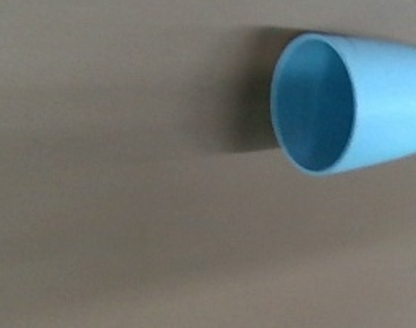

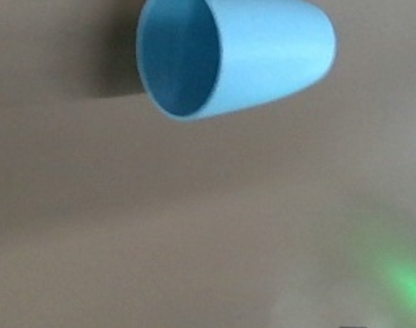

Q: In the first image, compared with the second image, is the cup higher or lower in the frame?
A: lower
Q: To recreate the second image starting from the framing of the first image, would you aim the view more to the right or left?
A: right
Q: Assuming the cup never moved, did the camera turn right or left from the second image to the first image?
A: left
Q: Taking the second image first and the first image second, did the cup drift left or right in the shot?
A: right
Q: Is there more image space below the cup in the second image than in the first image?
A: yes
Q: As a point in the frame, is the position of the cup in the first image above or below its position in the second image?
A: below
